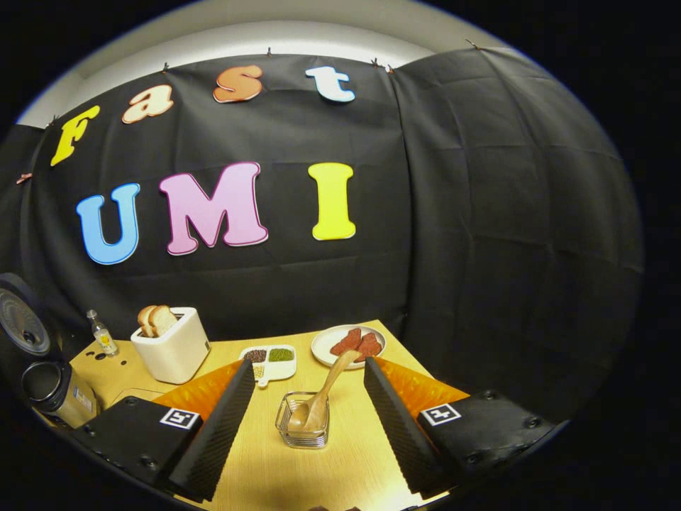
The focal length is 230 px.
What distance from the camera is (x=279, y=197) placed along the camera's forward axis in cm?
73.5

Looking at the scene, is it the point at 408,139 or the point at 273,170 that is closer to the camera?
the point at 273,170

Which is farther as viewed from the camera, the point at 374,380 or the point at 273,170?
the point at 273,170

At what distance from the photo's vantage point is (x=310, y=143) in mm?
757

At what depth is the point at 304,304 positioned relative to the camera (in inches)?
32.28

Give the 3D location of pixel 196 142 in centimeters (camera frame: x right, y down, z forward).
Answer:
(-49.0, -47.1, 59.0)

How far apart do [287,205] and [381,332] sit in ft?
1.82

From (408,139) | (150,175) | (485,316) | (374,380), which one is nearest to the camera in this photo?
(374,380)

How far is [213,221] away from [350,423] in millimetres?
740

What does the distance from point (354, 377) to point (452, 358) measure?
61.8 cm

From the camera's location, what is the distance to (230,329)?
2.357ft

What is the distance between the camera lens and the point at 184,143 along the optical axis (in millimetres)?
572

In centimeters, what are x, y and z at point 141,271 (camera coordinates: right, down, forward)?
(-70.3, 6.1, 57.3)

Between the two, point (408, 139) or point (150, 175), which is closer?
point (150, 175)

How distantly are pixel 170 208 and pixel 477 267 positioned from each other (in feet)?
3.69

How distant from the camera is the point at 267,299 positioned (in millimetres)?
762

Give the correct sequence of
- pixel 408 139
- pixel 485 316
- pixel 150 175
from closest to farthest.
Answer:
pixel 150 175, pixel 485 316, pixel 408 139

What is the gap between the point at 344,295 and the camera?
88.3cm

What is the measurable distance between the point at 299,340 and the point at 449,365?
27.69 inches

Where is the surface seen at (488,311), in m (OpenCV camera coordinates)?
(0.578, 0.233, 0.707)

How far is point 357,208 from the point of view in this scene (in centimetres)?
86.1

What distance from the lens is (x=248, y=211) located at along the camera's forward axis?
0.69 meters

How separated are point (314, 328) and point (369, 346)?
14.41 inches
